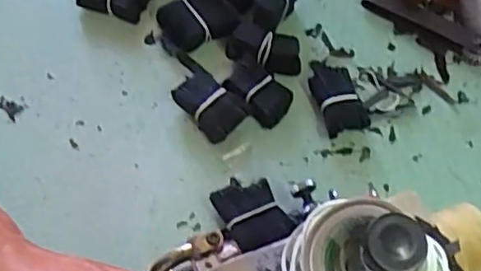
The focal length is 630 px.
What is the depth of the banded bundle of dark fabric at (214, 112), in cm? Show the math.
Opposite edges: (187, 77), (233, 129)
Actual span ≈ 7.0 cm
Span in the image = √((233 - 187)² + (129 - 77)²) = 69 px
Distance from the camera = focal length · actual span / span in the image = 630 · 7.0 / 69 = 63.9 cm
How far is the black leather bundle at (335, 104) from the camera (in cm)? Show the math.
Opposite edges: (322, 62), (350, 129)
Actual span ≈ 7.5 cm
Span in the image = √((350 - 322)² + (129 - 62)²) = 73 px
Distance from the camera = focal length · actual span / span in the image = 630 · 7.5 / 73 = 64.7 cm
